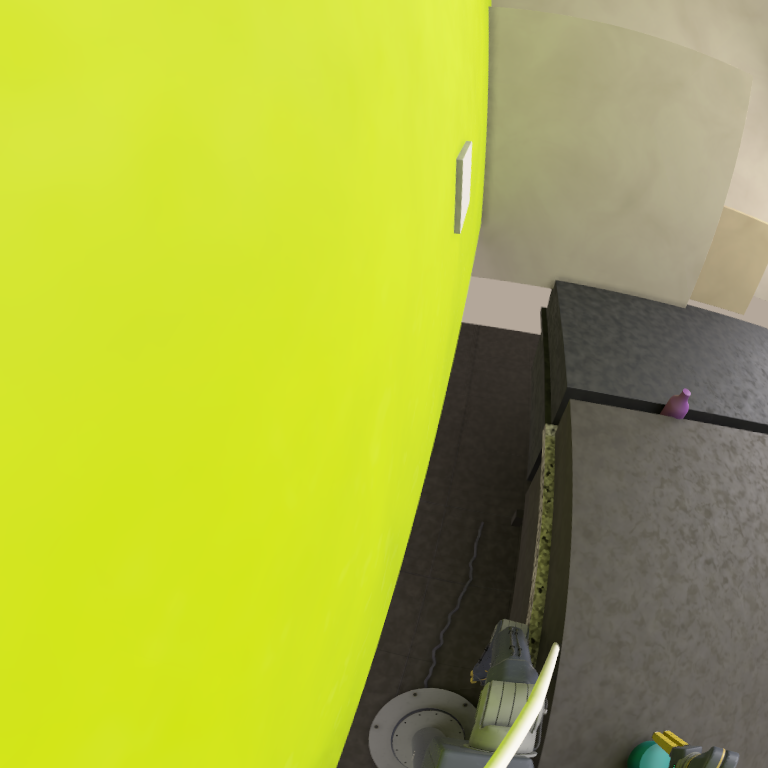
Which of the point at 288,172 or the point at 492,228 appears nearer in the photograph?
the point at 288,172

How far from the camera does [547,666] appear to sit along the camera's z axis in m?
0.54

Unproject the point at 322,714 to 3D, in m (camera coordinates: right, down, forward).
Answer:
(-0.062, 0.335, 0.296)

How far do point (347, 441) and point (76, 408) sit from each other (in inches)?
7.61

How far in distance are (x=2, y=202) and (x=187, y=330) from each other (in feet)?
0.19

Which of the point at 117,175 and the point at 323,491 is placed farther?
the point at 323,491

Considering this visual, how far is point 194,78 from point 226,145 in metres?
0.02

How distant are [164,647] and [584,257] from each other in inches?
83.81

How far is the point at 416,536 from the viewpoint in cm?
208.1

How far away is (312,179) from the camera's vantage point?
0.464 feet

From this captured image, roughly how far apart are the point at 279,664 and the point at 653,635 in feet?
3.51

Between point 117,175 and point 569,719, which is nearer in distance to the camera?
point 117,175

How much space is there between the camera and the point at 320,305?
174mm

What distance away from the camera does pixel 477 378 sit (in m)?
2.90

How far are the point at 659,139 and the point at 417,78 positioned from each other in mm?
1742

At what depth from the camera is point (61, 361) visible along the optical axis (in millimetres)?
57

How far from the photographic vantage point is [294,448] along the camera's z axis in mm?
172

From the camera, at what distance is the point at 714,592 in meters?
0.75

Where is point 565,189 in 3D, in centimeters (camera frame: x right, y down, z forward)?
(85.1, -91.2, 155.4)

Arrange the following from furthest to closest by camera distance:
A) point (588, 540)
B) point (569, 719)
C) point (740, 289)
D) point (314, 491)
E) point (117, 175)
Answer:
point (740, 289), point (588, 540), point (569, 719), point (314, 491), point (117, 175)

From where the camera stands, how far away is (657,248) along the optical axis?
157.4cm

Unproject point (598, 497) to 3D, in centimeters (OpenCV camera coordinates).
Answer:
(64.9, 34.3, 103.5)

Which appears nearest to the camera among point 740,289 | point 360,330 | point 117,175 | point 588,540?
point 117,175
